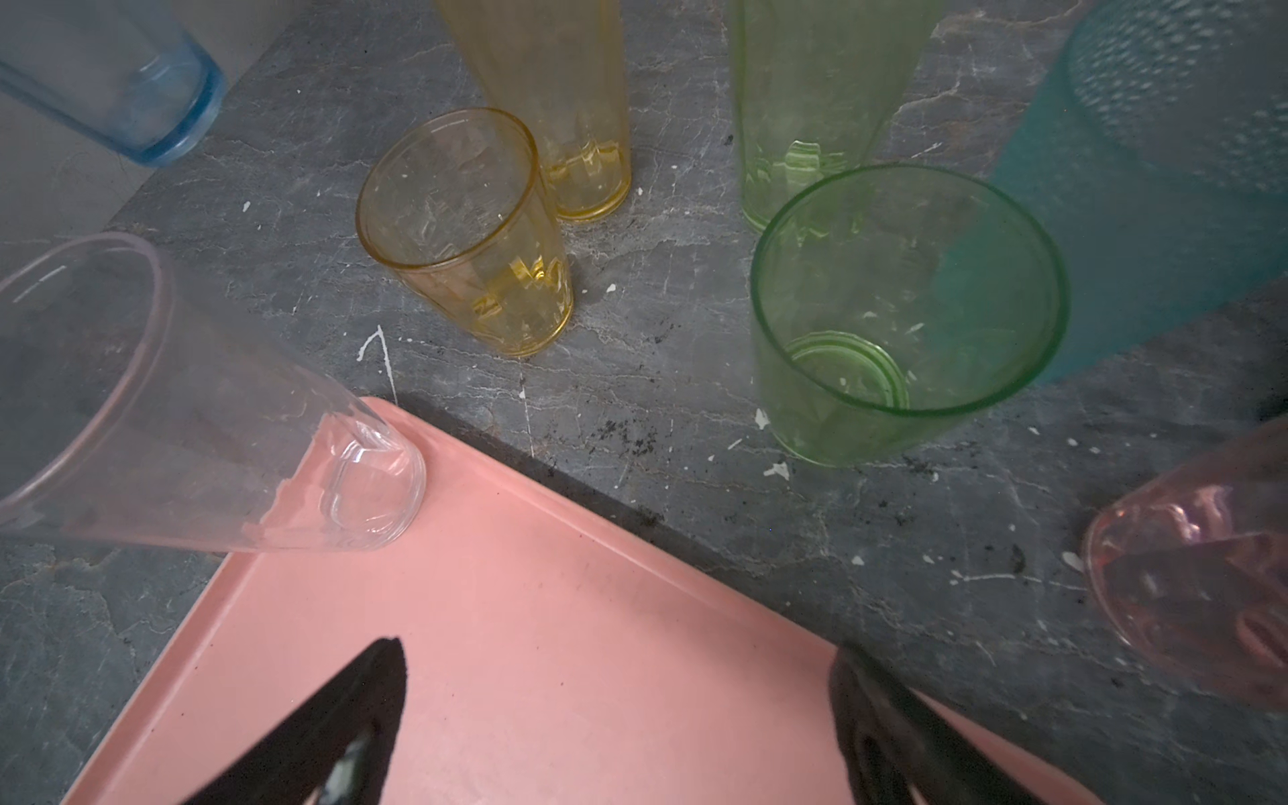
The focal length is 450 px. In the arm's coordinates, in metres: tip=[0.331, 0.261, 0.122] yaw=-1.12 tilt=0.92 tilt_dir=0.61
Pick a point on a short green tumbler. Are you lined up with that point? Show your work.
Short green tumbler: pixel (887, 367)
Where the gripper would land if it went straight down: (661, 641)
Gap right in the picture ≈ 0.112 m
Gap up in the picture ≈ 0.108 m
Picture right, in the arm's axes = (cos(yaw), sin(yaw)) = (cos(-1.12), sin(-1.12)) = (0.436, -0.900)
Picture up, in the arm's axes = (-sin(yaw), cos(yaw)) = (0.900, 0.436)
Move = gap right · picture right + gap up · picture up = 0.112 · (0.436, -0.900) + 0.108 · (0.900, 0.436) = (0.146, -0.054) m
New position = tip + move = (0.331, 0.261) + (0.146, -0.054) = (0.477, 0.207) m
Distance to move = √(0.146² + (-0.054)²) = 0.156 m
Lined up (within 0.02 m)? 0.156 ≥ 0.02, so no
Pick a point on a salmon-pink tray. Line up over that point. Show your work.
Salmon-pink tray: pixel (606, 680)
Where the gripper would land if it went straight down: (661, 641)
Gap right in the picture ≈ -0.023 m
Gap up in the picture ≈ -0.013 m
Picture right, in the arm's axes = (cos(yaw), sin(yaw)) = (cos(-1.12), sin(-1.12)) = (0.436, -0.900)
Picture up, in the arm's axes = (-sin(yaw), cos(yaw)) = (0.900, 0.436)
Move = gap right · picture right + gap up · picture up = -0.023 · (0.436, -0.900) + (-0.013) · (0.900, 0.436) = (-0.022, 0.015) m
New position = tip + move = (0.331, 0.261) + (-0.022, 0.015) = (0.309, 0.276) m
Distance to move = √((-0.022)² + 0.015²) = 0.027 m
Lined up already (within 0.02 m)? 0.027 ≥ 0.02, so no
